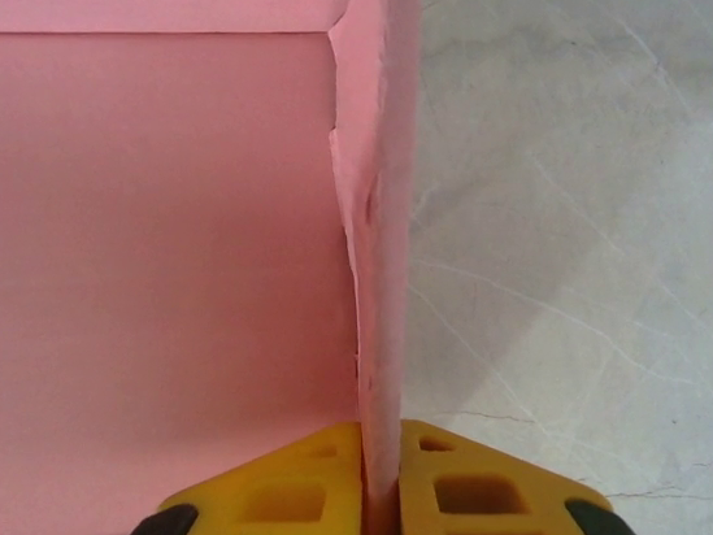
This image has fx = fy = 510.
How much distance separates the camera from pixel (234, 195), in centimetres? The distance from the camera to pixel (234, 195) is 9.7 cm.
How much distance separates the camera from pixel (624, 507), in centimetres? The distance from the camera to pixel (624, 507) is 13.2 cm.
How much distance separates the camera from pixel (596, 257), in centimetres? The distance from the camera to pixel (596, 257) is 11.5 cm.
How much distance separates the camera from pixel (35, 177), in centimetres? The distance from the camera to pixel (35, 177) is 9.0 cm.
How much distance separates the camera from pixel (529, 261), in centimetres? The distance from the camera to pixel (529, 261) is 11.2 cm.
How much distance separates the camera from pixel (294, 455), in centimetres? The distance from the camera to pixel (294, 455) is 7.8 cm.
